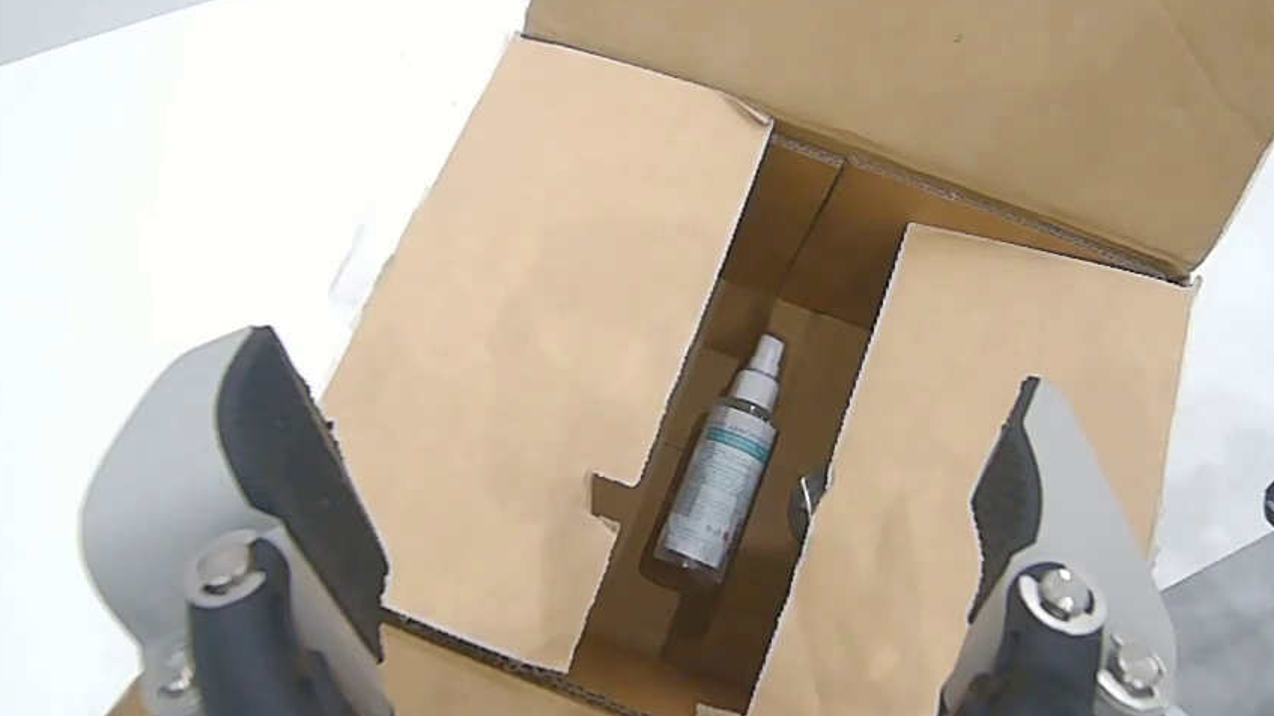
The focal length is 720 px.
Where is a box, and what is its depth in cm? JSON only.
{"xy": [912, 104], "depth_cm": 30.2}
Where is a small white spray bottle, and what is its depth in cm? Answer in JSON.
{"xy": [739, 435], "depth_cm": 37.2}
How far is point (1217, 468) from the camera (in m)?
0.44
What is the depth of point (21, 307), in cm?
42.1
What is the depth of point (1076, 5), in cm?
28.0
